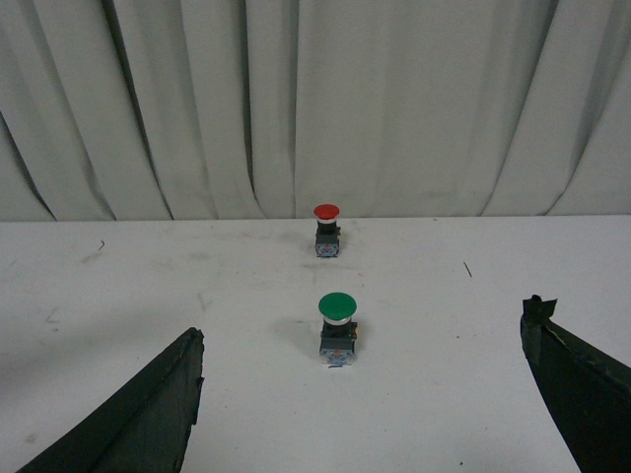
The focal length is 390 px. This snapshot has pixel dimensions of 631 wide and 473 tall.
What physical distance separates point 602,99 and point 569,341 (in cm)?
64.2

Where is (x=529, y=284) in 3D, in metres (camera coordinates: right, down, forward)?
(0.293, 0.059, 0.535)

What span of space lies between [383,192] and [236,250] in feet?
0.874

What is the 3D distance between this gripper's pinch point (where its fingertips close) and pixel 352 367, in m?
0.338

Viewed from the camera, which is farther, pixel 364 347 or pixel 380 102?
pixel 380 102

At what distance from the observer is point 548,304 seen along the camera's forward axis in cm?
10.5

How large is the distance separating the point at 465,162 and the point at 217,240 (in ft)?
1.404

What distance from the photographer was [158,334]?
0.468 m

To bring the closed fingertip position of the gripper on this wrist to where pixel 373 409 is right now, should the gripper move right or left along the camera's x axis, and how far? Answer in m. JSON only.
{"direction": "right", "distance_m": 0.047}

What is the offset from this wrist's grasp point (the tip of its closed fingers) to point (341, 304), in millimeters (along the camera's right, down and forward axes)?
(17, 39, 280)

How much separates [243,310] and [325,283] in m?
0.121

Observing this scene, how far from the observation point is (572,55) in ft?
1.719

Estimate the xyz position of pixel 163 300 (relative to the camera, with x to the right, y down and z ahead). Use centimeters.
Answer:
(-20.5, 7.9, 52.5)

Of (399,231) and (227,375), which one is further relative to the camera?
(399,231)

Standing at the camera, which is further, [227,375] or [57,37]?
[57,37]

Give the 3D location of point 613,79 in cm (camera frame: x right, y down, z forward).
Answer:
(41.7, -22.7, 54.4)

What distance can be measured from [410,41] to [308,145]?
0.204 meters

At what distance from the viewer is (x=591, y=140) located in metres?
0.595

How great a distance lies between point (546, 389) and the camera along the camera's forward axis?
92 mm

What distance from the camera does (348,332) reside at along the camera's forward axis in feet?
1.280

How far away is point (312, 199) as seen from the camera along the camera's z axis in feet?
2.247

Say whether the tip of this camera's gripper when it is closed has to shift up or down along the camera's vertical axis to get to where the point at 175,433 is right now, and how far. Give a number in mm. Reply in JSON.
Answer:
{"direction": "down", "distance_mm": 19}

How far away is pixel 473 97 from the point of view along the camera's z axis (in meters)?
0.572

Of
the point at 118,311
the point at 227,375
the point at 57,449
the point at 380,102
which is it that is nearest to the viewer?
the point at 57,449

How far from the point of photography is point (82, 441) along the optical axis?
0.208ft

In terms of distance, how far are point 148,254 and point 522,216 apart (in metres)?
0.645

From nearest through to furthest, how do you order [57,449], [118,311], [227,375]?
[57,449], [227,375], [118,311]
